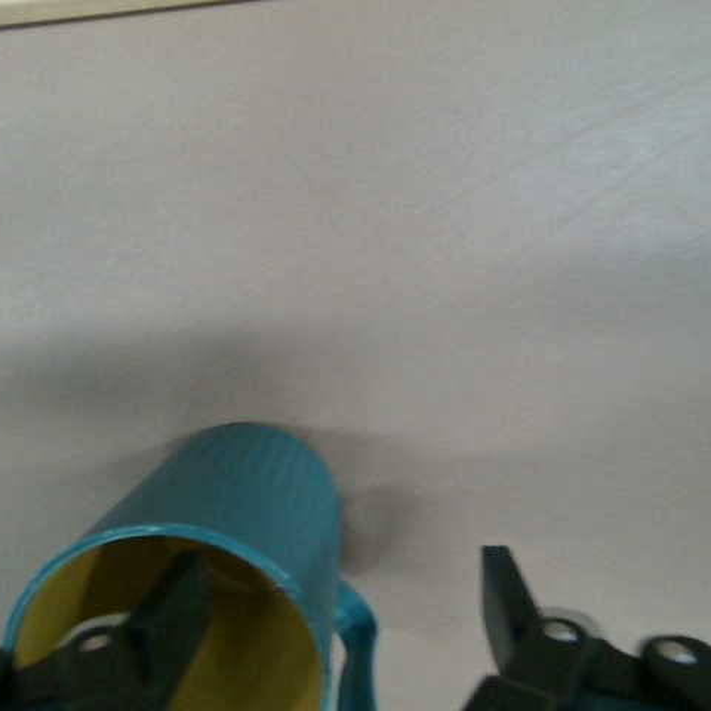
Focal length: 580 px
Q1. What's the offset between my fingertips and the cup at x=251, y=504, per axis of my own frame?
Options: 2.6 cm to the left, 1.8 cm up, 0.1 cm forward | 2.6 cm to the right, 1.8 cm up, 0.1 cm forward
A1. 2.6 cm to the left, 1.8 cm up, 0.1 cm forward

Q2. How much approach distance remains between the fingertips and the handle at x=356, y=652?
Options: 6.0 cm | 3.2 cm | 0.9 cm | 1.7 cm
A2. 6.0 cm

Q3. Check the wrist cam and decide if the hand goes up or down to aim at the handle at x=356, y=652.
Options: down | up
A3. down

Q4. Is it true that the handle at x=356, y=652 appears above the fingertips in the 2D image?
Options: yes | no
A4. no

